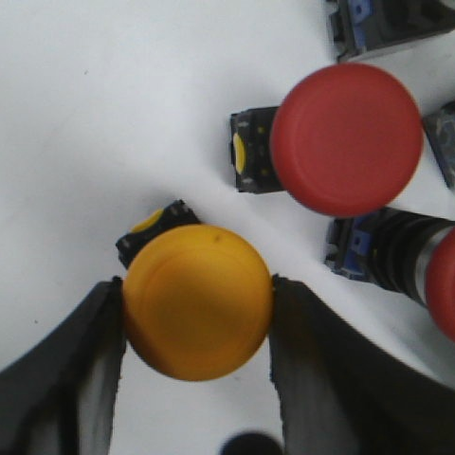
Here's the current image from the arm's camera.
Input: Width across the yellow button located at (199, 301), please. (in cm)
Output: roughly 3.7 centimeters
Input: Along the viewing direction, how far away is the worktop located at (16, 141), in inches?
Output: roughly 7.0 inches
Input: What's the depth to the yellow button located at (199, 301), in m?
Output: roughly 0.113 meters
